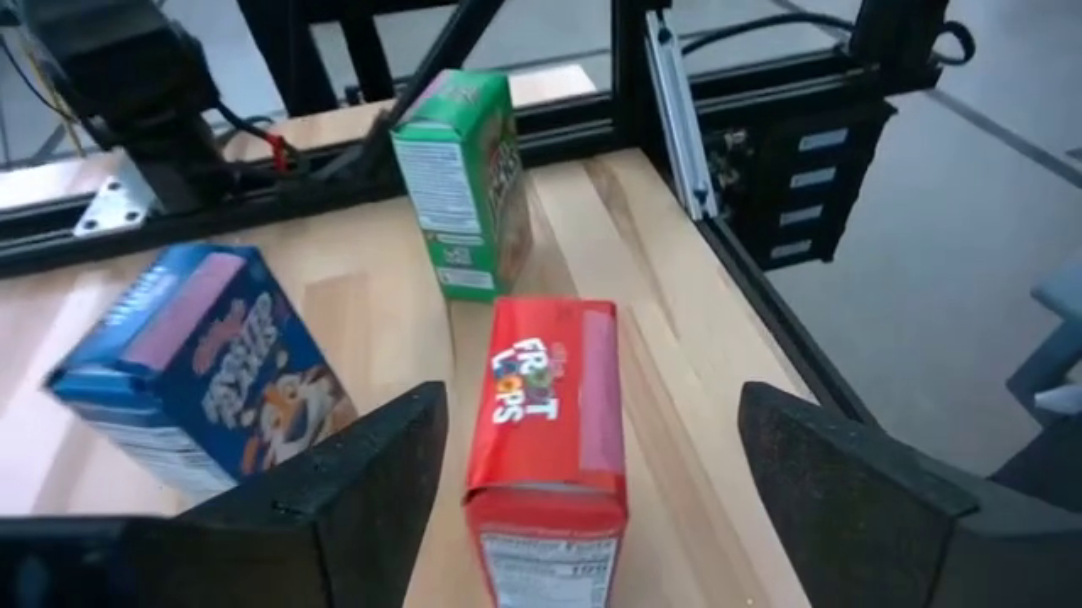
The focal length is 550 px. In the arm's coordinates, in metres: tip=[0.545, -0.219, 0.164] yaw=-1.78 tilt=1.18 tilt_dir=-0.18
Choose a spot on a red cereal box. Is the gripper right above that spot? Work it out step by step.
Red cereal box: pixel (546, 487)
Where the gripper would land: (597, 495)
Error right in the picture: about -0.011 m
Error up in the picture: about 0.001 m
Picture right, in the arm's axes = (cos(yaw), sin(yaw)) = (cos(-1.78), sin(-1.78)) = (-0.208, -0.978)
Picture up, in the arm's axes = (-sin(yaw), cos(yaw)) = (0.978, -0.208)
Move = error right * picture right + error up * picture up = -0.011 * (-0.208, -0.978) + 0.001 * (0.978, -0.208) = (0.003, 0.011) m
Target = tip + move = (0.545, -0.219) + (0.003, 0.011) = (0.548, -0.208) m
Length of the move = sqrt(0.003^2 + 0.011^2) = 0.011 m
Lined up (within 0.02 m)? 0.011 < 0.02, so yes
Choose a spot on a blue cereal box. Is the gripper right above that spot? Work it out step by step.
Blue cereal box: pixel (196, 377)
Where the gripper would land: (597, 495)
Error right in the picture: about -0.136 m
Error up in the picture: about 0.056 m
Picture right, in the arm's axes = (cos(yaw), sin(yaw)) = (cos(-1.78), sin(-1.78)) = (-0.208, -0.978)
Picture up, in the arm's axes = (-sin(yaw), cos(yaw)) = (0.978, -0.208)
Move = error right * picture right + error up * picture up = -0.136 * (-0.208, -0.978) + 0.056 * (0.978, -0.208) = (0.083, 0.121) m
Target = tip + move = (0.545, -0.219) + (0.083, 0.121) = (0.628, -0.098) m
Length of the move = sqrt(0.083^2 + 0.121^2) = 0.147 m
Lined up (within 0.02 m)? 0.147 >= 0.02, so no
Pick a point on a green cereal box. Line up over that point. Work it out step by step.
Green cereal box: pixel (457, 146)
Where the gripper would land: (597, 495)
Error right in the picture: about -0.056 m
Error up in the picture: about 0.184 m
Picture right, in the arm's axes = (cos(yaw), sin(yaw)) = (cos(-1.78), sin(-1.78)) = (-0.208, -0.978)
Picture up, in the arm's axes = (-sin(yaw), cos(yaw)) = (0.978, -0.208)
Move = error right * picture right + error up * picture up = -0.056 * (-0.208, -0.978) + 0.184 * (0.978, -0.208) = (0.192, 0.016) m
Target = tip + move = (0.545, -0.219) + (0.192, 0.016) = (0.737, -0.203) m
Length of the move = sqrt(0.192^2 + 0.016^2) = 0.193 m
Already lined up (within 0.02 m)? 0.193 >= 0.02, so no
